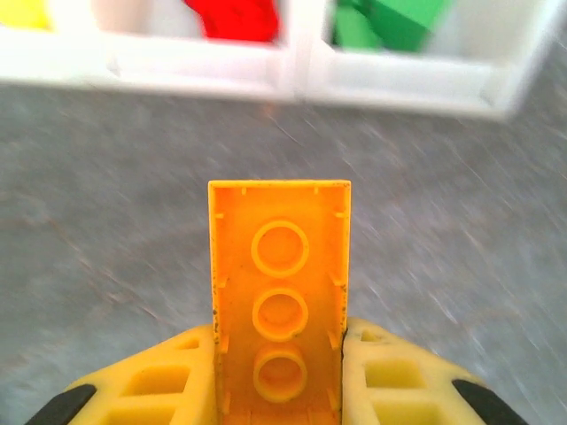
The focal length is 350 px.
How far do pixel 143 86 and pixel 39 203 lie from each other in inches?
3.89

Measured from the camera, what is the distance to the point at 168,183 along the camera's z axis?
216 mm

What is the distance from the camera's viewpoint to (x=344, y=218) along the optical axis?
75 millimetres

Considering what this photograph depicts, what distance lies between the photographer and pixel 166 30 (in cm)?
23.6

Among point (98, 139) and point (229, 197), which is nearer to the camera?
point (229, 197)

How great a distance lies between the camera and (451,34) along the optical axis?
0.237 meters

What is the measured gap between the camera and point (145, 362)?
0.230ft

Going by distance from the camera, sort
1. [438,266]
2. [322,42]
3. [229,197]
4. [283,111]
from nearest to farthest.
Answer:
[229,197]
[322,42]
[438,266]
[283,111]

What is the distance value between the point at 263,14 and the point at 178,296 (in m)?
0.185

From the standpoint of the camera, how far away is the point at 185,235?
209 millimetres

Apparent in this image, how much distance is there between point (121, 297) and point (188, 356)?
148mm

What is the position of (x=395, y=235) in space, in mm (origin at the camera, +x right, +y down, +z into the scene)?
(70, 14, 210)

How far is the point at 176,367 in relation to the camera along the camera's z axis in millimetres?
71

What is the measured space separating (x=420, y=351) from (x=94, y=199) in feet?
0.672

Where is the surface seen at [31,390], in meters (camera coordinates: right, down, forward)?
(-0.136, 0.097, 0.189)

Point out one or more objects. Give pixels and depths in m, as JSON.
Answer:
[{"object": "orange-yellow lego", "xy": [279, 293], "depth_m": 0.078}]

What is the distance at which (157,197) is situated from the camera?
21.4cm
